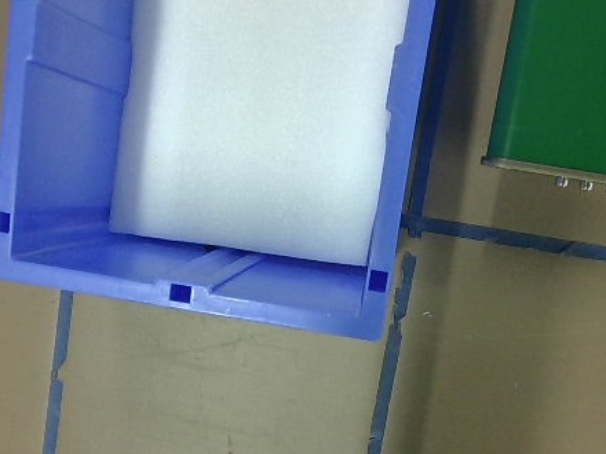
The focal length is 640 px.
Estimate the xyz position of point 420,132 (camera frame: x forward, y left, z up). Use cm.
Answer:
(42.8, -7.9, 6.3)

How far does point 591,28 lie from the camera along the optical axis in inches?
13.46

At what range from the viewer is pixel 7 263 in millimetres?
331

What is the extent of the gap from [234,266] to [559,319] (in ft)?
0.728

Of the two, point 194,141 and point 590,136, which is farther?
point 194,141

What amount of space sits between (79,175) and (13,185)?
0.060m

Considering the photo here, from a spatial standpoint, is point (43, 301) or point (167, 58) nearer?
point (167, 58)

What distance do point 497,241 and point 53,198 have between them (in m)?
0.279

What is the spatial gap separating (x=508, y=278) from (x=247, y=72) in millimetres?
220

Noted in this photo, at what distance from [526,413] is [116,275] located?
29.0cm

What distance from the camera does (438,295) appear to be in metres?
0.434

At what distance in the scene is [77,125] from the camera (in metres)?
0.375

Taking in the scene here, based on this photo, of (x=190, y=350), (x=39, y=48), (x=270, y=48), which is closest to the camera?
(x=39, y=48)

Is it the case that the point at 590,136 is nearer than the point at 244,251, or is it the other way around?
the point at 590,136

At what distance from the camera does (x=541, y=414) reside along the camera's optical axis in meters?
0.429

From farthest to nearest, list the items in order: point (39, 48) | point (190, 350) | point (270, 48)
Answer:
point (190, 350)
point (270, 48)
point (39, 48)

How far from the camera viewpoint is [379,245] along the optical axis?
0.997ft

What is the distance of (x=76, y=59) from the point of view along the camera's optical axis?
1.188 ft

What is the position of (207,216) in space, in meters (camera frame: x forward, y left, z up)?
(0.420, 0.062, 0.007)

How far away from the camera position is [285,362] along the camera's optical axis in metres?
0.455

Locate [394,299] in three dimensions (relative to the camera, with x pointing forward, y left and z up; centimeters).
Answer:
(43.9, -6.4, -5.0)

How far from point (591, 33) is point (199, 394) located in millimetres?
347

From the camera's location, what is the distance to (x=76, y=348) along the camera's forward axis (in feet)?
1.572
